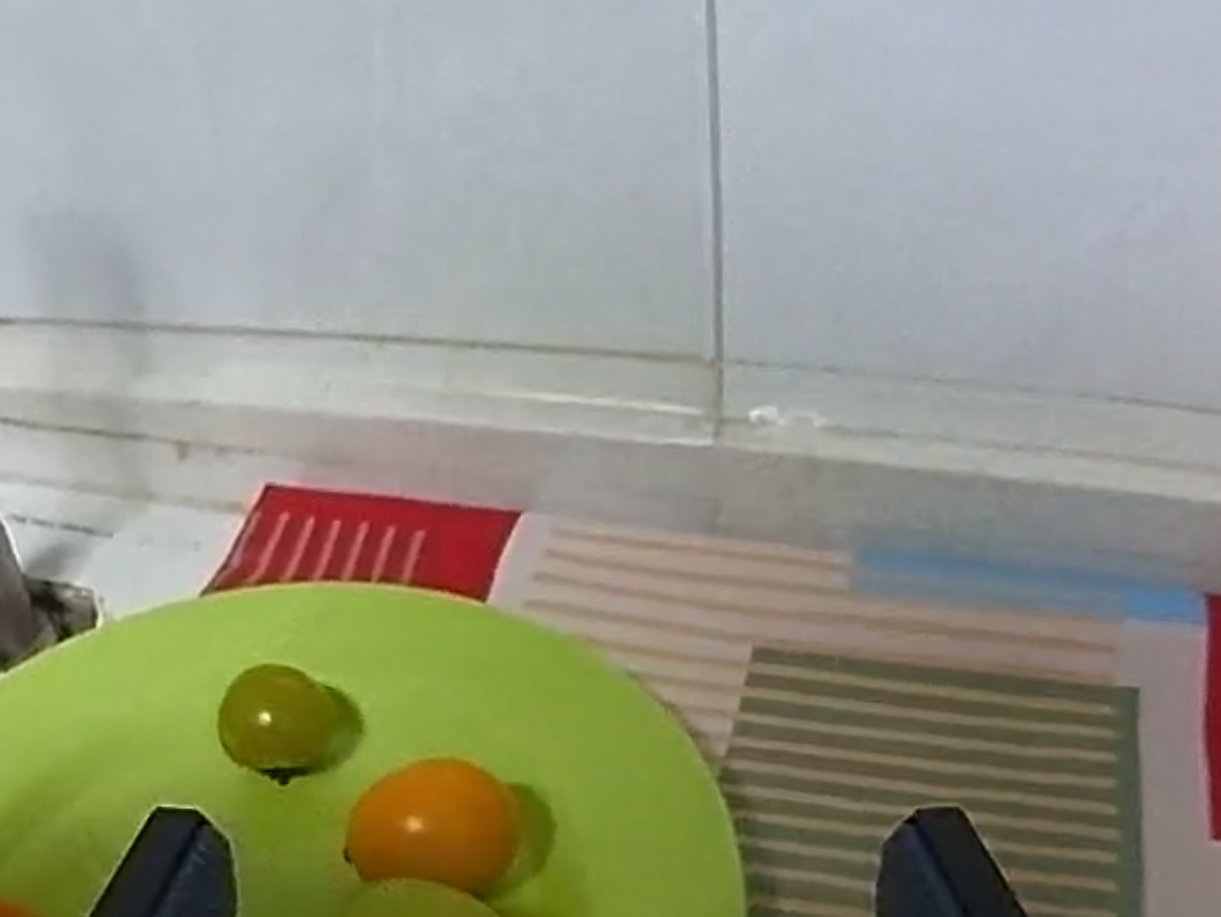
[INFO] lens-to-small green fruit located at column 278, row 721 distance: 12 in
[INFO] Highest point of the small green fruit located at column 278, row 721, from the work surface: 1 in
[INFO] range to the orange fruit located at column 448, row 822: 11 in
